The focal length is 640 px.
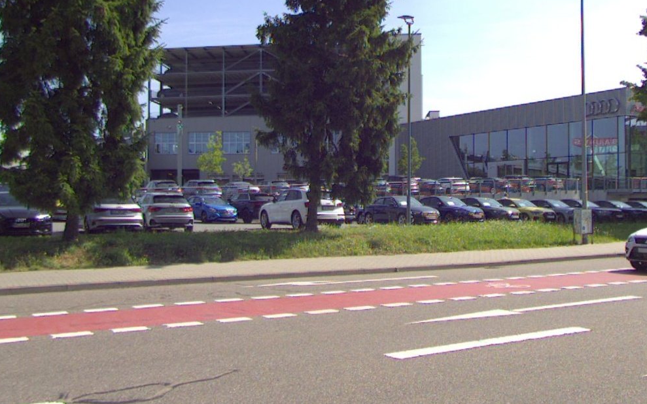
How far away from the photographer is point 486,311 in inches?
350

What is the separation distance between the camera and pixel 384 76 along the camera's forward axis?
21568mm

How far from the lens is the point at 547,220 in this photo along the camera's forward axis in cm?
2649

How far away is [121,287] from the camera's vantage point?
40.0 ft

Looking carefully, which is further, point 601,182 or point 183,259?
point 601,182

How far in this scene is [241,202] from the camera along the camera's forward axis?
116ft

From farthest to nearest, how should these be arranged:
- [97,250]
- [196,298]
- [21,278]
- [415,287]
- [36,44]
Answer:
1. [97,250]
2. [36,44]
3. [21,278]
4. [415,287]
5. [196,298]

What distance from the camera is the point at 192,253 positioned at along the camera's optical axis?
16.6 meters

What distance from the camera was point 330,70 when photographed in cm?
1833

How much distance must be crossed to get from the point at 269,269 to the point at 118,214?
764 centimetres

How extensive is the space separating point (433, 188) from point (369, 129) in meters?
30.5

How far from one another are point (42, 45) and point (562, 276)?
40.6 feet

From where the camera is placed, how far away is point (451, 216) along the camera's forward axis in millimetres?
25508

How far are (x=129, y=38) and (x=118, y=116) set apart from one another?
1.85m

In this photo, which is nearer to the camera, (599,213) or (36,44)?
(36,44)

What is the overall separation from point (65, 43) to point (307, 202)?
9.03 meters

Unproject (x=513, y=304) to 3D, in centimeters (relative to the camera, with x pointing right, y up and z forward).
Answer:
(280, -144, 955)

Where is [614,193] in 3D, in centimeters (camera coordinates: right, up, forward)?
(2724, 78, 6066)

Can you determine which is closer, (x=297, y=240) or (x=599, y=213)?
(x=297, y=240)

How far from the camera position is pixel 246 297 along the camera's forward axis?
35.0 ft

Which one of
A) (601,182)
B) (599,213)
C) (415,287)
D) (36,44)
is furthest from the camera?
(601,182)

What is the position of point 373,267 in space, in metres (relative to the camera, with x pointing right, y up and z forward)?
(1.23, -1.57, 16.15)

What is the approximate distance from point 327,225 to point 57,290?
10747 mm
